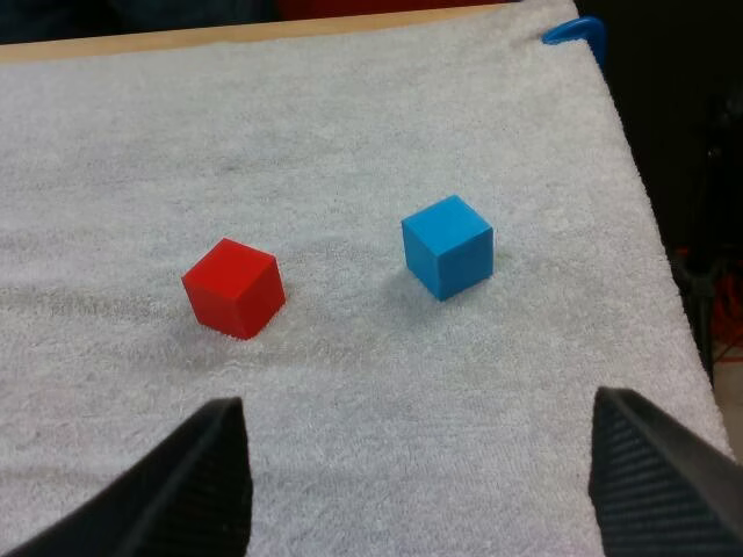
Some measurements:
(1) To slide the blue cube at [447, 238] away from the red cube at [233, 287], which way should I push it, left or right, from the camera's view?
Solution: right
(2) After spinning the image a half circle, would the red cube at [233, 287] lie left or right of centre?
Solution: right
